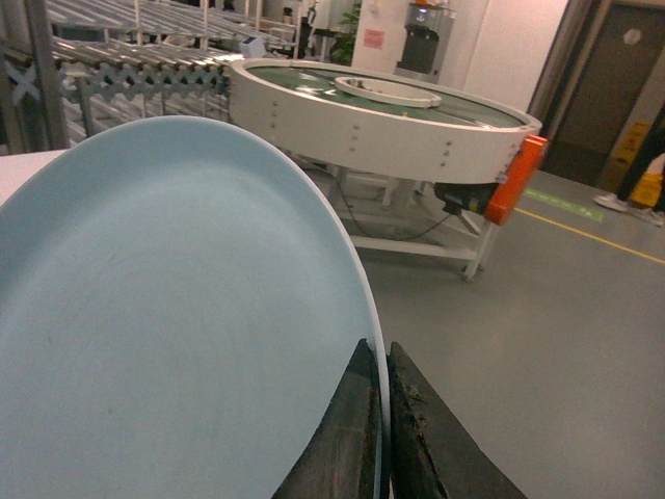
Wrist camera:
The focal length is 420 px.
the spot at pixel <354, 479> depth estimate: 6.4 cm.
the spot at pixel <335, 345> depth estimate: 10.8 cm.
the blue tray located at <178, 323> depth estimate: 13.7 cm.
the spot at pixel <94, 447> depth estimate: 13.0 cm.
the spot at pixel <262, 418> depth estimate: 11.5 cm.
